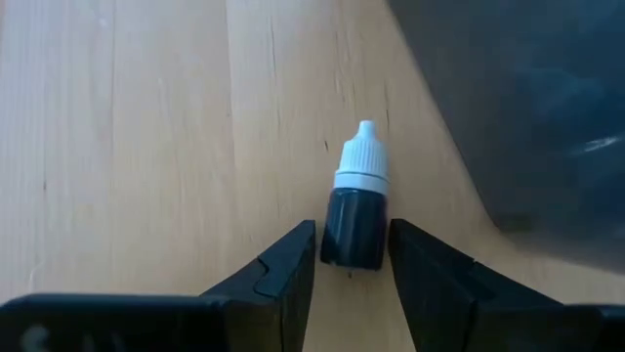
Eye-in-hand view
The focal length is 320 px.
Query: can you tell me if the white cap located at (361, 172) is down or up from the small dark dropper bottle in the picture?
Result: up
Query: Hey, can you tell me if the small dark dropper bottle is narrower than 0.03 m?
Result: yep
